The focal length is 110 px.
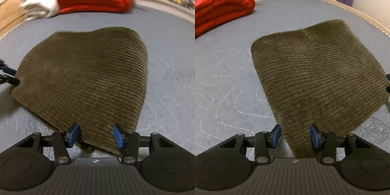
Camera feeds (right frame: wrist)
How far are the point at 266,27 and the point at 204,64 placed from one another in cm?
27.8

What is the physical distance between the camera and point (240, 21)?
1.495 feet

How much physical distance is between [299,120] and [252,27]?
1.491 ft

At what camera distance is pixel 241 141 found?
7.8 centimetres

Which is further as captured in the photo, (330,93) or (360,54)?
(360,54)

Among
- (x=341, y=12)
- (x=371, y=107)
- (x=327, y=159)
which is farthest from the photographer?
(x=341, y=12)

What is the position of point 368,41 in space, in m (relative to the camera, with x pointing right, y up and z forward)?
(0.332, 0.250, 0.365)

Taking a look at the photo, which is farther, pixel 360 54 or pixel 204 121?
pixel 360 54

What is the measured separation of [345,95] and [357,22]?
705mm

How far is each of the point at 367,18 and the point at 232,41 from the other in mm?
975

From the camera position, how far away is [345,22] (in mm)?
474

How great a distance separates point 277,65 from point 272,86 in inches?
1.29

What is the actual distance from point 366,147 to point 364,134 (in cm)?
12.4

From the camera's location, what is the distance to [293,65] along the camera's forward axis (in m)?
0.158

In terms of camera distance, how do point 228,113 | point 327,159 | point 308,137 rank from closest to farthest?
1. point 327,159
2. point 308,137
3. point 228,113

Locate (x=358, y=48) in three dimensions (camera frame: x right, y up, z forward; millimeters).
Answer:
(159, 121, 218)

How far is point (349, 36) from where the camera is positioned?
8.65 inches

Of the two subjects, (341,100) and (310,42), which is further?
(310,42)

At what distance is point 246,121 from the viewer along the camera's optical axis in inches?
7.05

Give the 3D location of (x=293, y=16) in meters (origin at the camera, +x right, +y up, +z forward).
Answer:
(0.001, 0.406, 0.458)

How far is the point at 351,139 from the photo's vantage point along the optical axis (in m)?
0.078

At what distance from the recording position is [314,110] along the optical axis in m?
0.139

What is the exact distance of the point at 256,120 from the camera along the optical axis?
18.1cm
